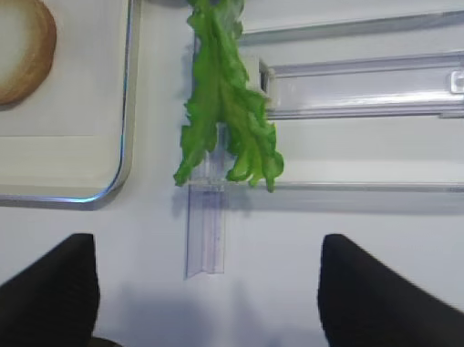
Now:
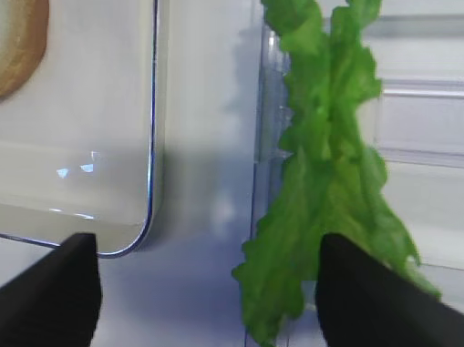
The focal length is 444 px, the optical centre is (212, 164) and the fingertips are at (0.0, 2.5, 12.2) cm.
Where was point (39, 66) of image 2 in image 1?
[46, 79]
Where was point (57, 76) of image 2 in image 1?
[59, 85]
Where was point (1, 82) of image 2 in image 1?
[17, 86]
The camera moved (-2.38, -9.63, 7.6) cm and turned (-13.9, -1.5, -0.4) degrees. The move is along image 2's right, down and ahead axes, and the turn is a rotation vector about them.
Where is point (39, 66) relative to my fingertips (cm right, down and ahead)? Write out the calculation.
Same point in image 1: (46, 79)
Lens distortion: small
With the camera's turn undone = (46, 79) rotated by (13.9, 1.5, 0.4) degrees = (47, -40)
Disparity in y = -40 - 66 = -106 px
Pixels from centre = -40 - 164 = -204 px
Depth = (focal length · move down - pixels from centre · move ahead) / disparity = (444 · (-9.63) - (-204) · 7.6) / (-106) = (-4275.72 - (-1550.4)) / (-106) = -2725.32 / (-106) = 25.7 cm
Right of the camera ≈ -9.9 cm
Down from the camera ≈ -5.6 cm
Offset = (right, down, depth) - fingertips = (-9.9, -5.6, 25.7) - (0.0, 2.5, 12.2) = (-9.9, -8.1, 13.5) cm
Would closing now pinch that exact spot? no
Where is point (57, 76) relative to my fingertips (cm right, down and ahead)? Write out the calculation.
Same point in image 1: (59, 85)
Lens distortion: small
With the camera's turn undone = (59, 85) rotated by (13.9, 1.5, 0.4) degrees = (62, -33)
Disparity in y = -33 - 76 = -109 px
Pixels from centre = -33 - 164 = -197 px
Depth = (focal length · move down - pixels from centre · move ahead) / disparity = (444 · (-9.63) - (-197) · 7.6) / (-109) = (-4275.72 - (-1497.2)) / (-109) = -2778.52 / (-109) = 25.5 cm
Right of the camera = (x - centre x) · depth / focal length = (57 - 212) · 25.5 / 444 = -8.9 cm
Down from the camera = (y - centre y) · depth / focal length = (76 - 164) · 25.5 / 444 = -5.1 cm
Offset = (right, down, depth) - fingertips = (-8.9, -5.1, 25.5) - (0.0, 2.5, 12.2) = (-8.9, -7.6, 13.3) cm
Would closing now pinch that exact spot? no
